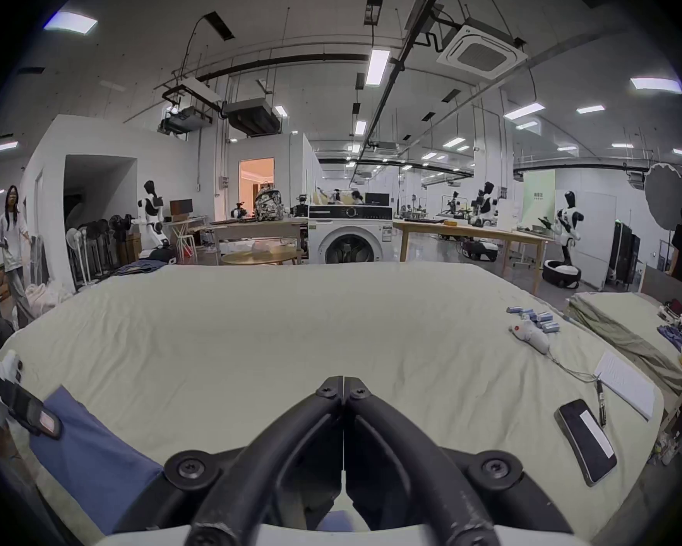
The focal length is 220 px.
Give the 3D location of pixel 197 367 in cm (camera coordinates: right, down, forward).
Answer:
(-27.4, 17.6, 33.6)

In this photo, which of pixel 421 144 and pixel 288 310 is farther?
pixel 421 144

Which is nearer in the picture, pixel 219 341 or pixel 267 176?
pixel 219 341

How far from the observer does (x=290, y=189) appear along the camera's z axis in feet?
19.695

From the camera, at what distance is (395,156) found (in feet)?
24.595

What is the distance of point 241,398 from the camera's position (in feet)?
0.930

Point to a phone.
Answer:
(586, 442)

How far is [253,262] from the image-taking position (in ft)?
5.465

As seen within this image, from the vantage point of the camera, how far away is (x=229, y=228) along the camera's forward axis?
5.046 feet

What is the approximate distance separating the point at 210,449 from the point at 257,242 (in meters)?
1.965

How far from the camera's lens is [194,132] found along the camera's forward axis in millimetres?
4588

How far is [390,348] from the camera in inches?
16.45

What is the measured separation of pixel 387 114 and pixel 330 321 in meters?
9.020

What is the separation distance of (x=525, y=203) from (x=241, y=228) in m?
5.655

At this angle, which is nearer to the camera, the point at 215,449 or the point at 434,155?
the point at 215,449

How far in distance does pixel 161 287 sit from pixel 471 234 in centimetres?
195.0

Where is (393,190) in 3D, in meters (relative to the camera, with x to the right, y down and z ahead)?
(1.921, -3.012, 7.574)

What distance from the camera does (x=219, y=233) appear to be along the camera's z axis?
5.197 feet
